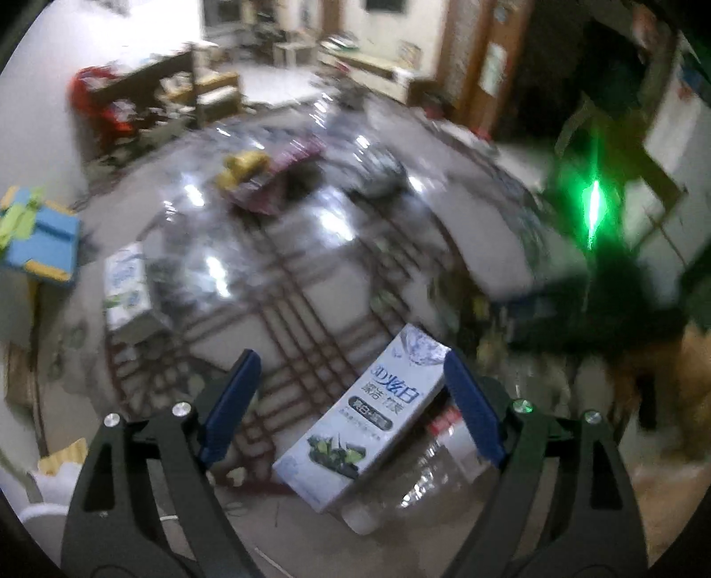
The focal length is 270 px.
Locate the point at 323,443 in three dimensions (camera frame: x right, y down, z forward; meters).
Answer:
(-0.020, 0.110, 0.158)

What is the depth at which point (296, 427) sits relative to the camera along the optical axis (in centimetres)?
19.4

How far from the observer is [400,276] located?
28.3 centimetres

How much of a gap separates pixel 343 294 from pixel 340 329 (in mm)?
38

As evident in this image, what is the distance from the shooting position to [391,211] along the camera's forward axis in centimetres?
33.8

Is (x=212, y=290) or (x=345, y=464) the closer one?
(x=345, y=464)

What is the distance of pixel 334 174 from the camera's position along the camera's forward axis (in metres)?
0.378

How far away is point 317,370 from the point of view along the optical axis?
0.733ft

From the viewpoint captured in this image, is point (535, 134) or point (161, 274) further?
point (535, 134)

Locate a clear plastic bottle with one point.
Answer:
(425, 475)

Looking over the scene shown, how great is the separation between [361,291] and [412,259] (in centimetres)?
7.1

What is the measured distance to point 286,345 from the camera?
0.768 feet

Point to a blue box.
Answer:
[40, 243]

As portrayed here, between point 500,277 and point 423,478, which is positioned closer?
point 423,478

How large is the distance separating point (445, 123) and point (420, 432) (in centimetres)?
277.5

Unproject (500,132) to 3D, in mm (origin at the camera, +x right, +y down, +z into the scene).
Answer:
(1394, -1382, 2042)

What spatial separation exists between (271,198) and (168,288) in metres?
0.166

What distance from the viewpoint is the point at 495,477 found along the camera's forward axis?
168 mm

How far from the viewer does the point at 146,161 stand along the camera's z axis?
0.420 meters
